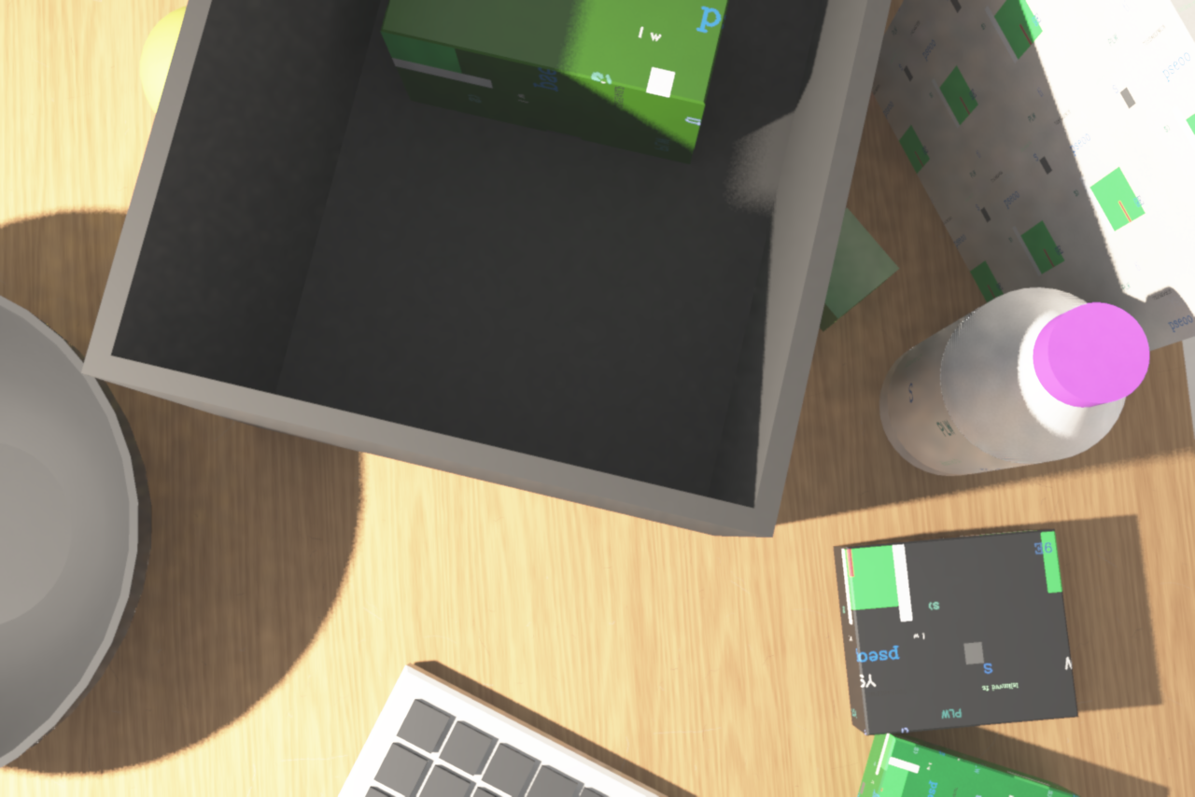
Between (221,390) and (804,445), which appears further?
(804,445)

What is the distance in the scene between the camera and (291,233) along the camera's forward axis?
0.48m

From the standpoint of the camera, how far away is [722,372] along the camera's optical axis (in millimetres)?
510

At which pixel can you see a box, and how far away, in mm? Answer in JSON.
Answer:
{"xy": [954, 632], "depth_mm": 473}

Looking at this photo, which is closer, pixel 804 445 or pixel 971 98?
pixel 971 98

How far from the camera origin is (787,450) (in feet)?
1.11

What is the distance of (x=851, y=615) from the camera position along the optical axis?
47.8 cm

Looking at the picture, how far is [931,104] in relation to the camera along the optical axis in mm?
475

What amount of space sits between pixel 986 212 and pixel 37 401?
390 millimetres

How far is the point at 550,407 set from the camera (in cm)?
50.9

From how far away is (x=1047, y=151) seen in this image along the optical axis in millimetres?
406

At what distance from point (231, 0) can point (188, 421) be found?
203mm

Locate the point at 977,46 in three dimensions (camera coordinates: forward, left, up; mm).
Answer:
(418, -131, 122)

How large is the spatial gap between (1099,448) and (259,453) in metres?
0.35

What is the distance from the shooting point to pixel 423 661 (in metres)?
0.50

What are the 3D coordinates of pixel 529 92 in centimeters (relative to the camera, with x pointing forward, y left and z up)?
(47.8, 2.7, 12.1)

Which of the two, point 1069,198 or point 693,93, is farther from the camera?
point 693,93

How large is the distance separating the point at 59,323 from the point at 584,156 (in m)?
0.23
